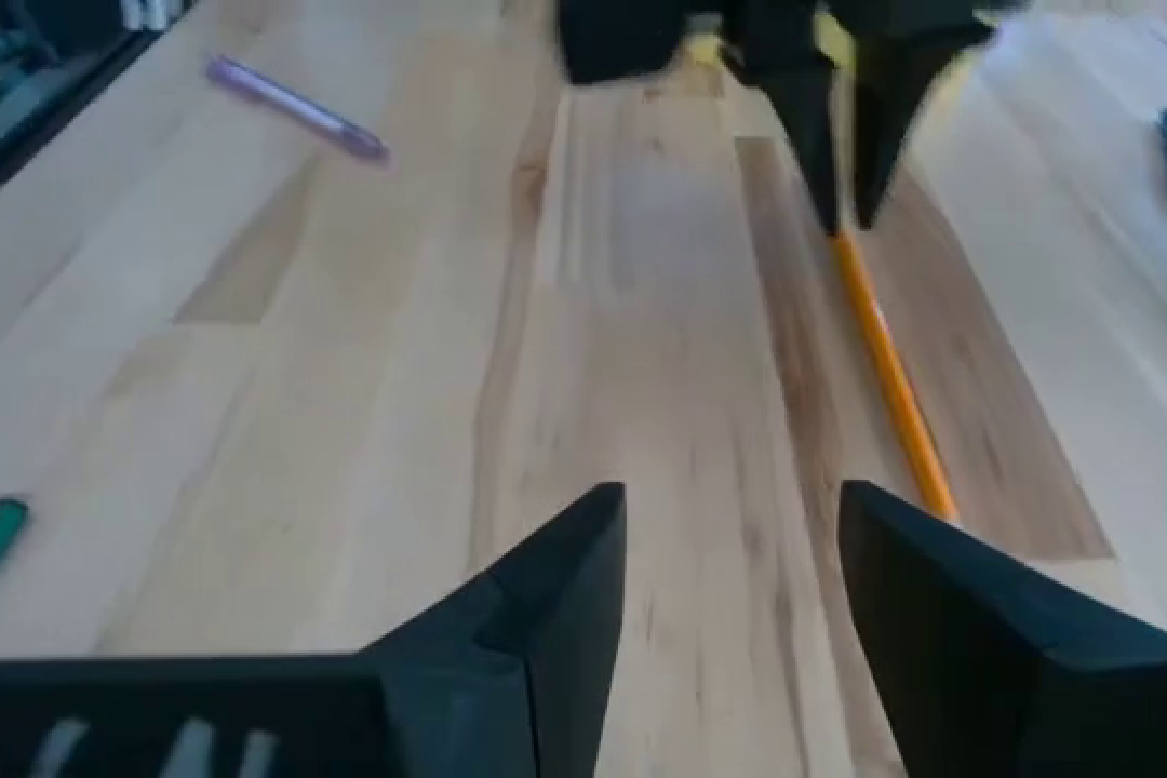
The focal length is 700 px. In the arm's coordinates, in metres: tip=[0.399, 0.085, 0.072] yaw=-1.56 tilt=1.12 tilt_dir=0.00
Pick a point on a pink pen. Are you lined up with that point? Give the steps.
Pink pen: pixel (240, 78)
Spot straight below the gripper: (710, 699)
Error right in the picture: about -0.230 m
Error up in the picture: about 0.293 m
Picture right, in the arm's axes = (cos(yaw), sin(yaw)) = (cos(-1.56), sin(-1.56)) = (0.011, -1.000)
Picture up, in the arm's axes = (-sin(yaw), cos(yaw)) = (1.000, 0.011)
Move = error right * picture right + error up * picture up = -0.230 * (0.011, -1.000) + 0.293 * (1.000, 0.011) = (0.290, 0.233) m
Target = tip + move = (0.399, 0.085) + (0.290, 0.233) = (0.689, 0.318) m
Distance to move = sqrt(0.290^2 + 0.233^2) = 0.372 m
Lined up (within 0.02 m)? 0.372 >= 0.02, so no
